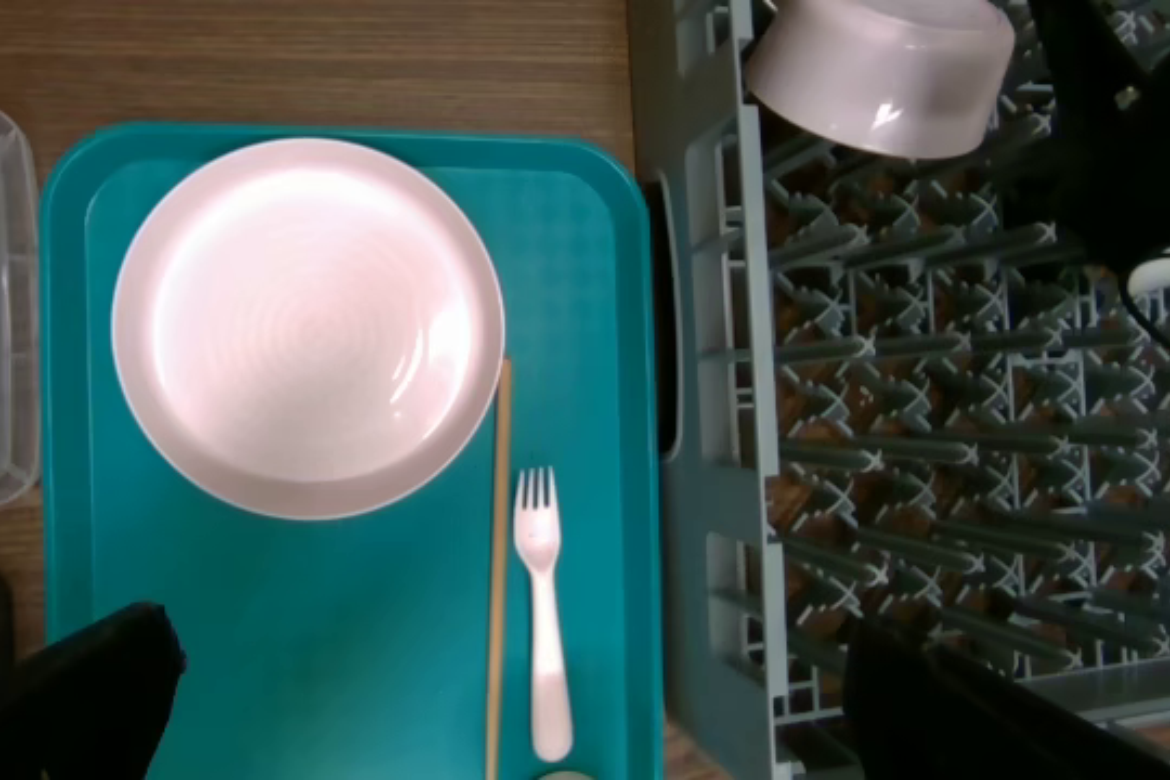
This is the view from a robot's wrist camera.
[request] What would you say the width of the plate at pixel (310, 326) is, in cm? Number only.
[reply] 18.6
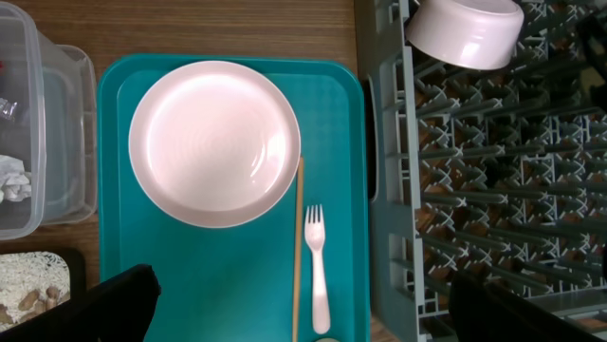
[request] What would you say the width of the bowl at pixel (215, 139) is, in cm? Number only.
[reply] 18.6
